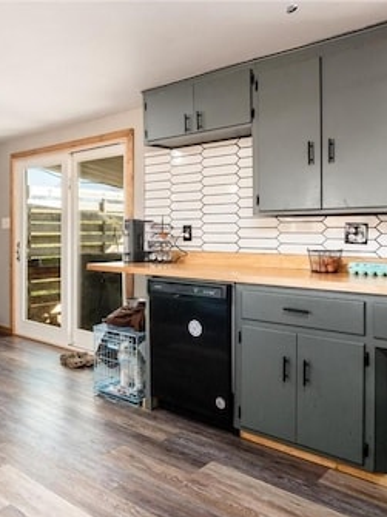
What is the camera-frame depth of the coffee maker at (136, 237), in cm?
366.2
